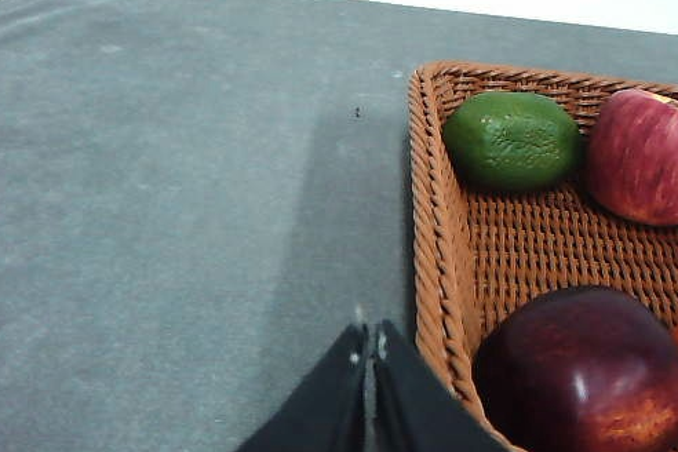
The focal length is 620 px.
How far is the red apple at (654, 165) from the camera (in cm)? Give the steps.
Actual size ≈ 6.7 cm
Edges: (641, 222), (671, 99)
Apparent size = √((671 − 641)² + (222 − 99)²) = 127 px
Depth = focal length × actual size ÷ apparent size = 620 × 6.7 ÷ 127 = 32.7 cm
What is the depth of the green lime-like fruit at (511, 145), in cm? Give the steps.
Actual size ≈ 5.5 cm
Edges: (511, 93), (511, 190)
Apparent size = 190 − 93 = 97 px
Depth = focal length × actual size ÷ apparent size = 620 × 5.5 ÷ 97 = 35.2 cm
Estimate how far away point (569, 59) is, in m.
0.616
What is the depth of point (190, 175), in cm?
37.6
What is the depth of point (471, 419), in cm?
8.8
